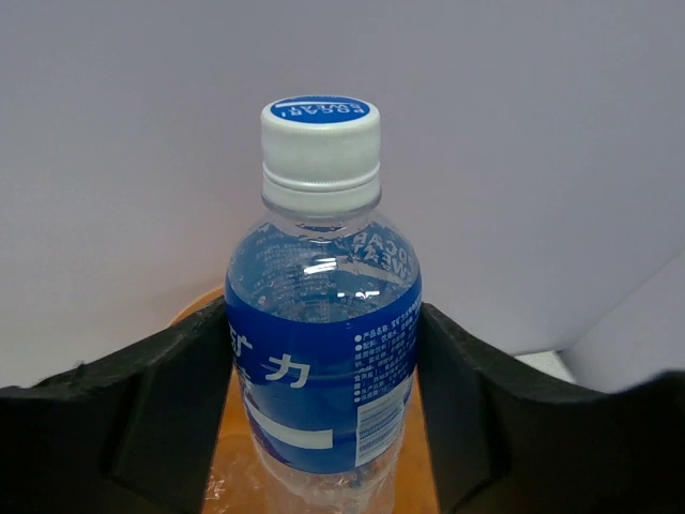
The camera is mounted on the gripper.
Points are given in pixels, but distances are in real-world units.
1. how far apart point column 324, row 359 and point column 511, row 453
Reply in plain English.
The vector from point column 324, row 359 to point column 511, row 453 has a length of 6 cm.
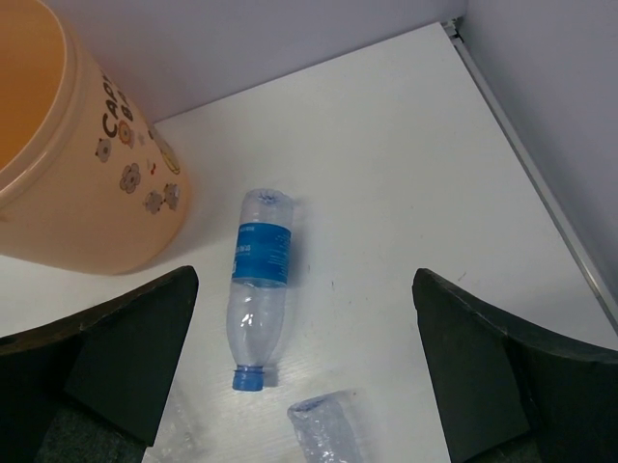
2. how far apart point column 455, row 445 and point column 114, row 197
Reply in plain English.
The vector from point column 455, row 445 to point column 114, row 197 has a length of 37 cm.
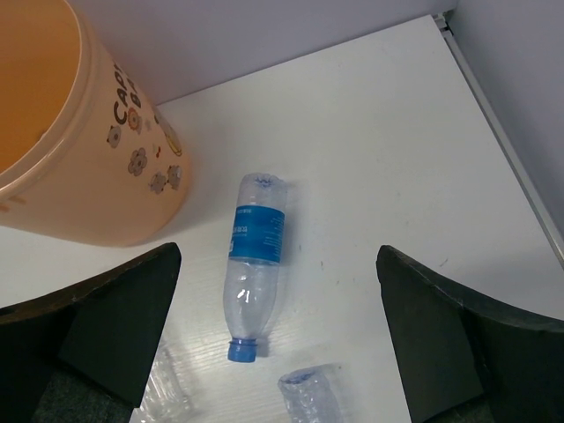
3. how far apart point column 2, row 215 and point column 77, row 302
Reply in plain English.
The vector from point column 2, row 215 to point column 77, row 302 has a length of 29 cm.
